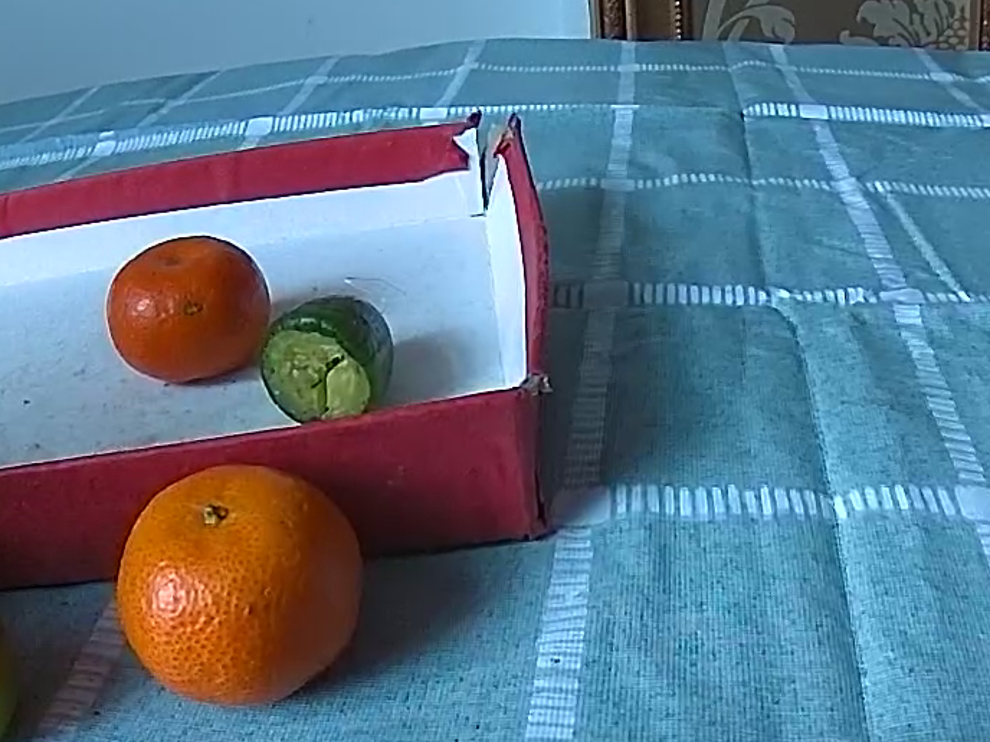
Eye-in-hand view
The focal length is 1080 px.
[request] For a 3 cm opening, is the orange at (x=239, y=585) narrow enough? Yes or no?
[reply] No
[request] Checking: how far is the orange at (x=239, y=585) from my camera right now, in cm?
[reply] 17.0
